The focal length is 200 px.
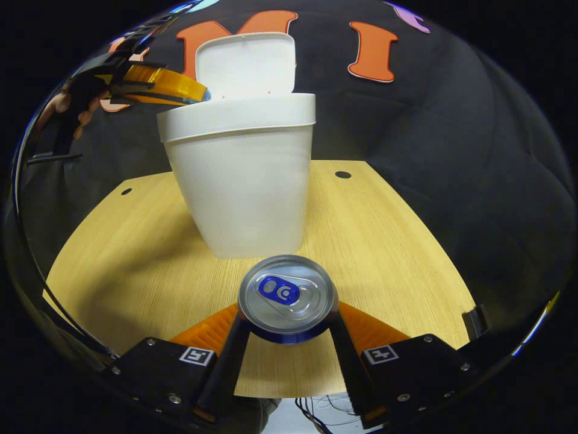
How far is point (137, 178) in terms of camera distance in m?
0.617

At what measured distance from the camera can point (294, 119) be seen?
16.3 cm

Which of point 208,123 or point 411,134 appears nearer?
point 208,123

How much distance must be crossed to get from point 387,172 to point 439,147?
0.235 meters

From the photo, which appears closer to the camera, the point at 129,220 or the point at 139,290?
the point at 139,290

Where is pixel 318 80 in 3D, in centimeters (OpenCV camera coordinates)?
(8.3, -43.4, 40.6)

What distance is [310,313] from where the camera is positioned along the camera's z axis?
0.345ft

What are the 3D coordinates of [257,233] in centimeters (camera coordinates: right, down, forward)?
(-4.5, 2.7, 27.1)

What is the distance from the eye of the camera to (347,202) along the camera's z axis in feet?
1.433

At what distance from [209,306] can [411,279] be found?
317mm

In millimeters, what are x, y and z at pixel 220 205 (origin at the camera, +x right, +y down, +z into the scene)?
(-85, -16, 229)

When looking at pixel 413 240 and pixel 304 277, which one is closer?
pixel 304 277

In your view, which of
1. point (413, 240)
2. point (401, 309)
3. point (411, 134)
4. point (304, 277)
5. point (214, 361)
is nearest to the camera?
point (214, 361)

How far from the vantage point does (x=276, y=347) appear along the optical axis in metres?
0.185

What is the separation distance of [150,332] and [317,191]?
48.4cm

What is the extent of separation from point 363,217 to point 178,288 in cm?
38.5

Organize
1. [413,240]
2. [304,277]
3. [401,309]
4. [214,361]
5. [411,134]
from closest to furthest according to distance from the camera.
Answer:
[214,361]
[304,277]
[401,309]
[413,240]
[411,134]

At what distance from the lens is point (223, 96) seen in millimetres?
273

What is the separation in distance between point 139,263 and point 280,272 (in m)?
0.345

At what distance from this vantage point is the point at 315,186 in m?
0.494

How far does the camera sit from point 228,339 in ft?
0.274

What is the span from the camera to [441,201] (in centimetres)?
52.7

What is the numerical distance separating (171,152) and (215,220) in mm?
116
